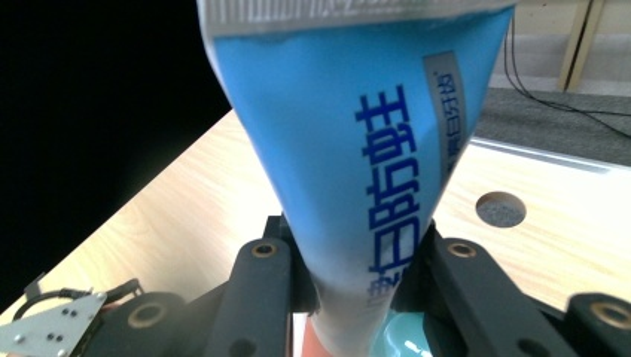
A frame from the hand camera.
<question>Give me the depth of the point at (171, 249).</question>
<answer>Depth: 0.482 meters.</answer>
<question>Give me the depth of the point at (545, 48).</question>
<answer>Depth: 1.334 meters.</answer>
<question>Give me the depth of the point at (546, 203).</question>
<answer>Depth: 0.348 meters.</answer>
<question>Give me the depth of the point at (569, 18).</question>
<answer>Depth: 1.256 meters.</answer>
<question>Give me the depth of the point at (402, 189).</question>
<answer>Depth: 0.060 meters.</answer>
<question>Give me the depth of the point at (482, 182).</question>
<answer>Depth: 0.391 meters.</answer>
